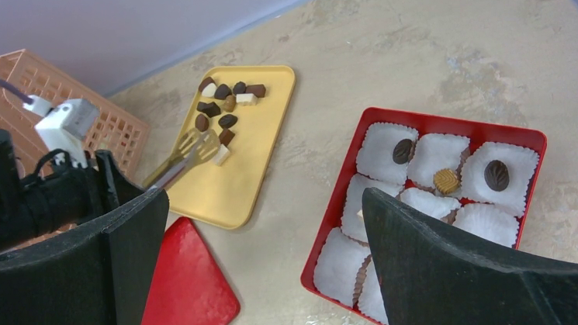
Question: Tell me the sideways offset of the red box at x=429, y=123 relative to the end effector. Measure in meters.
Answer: Best guess: 0.209 m right.

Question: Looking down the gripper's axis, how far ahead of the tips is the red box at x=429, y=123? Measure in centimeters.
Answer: Something like 22.4 cm.

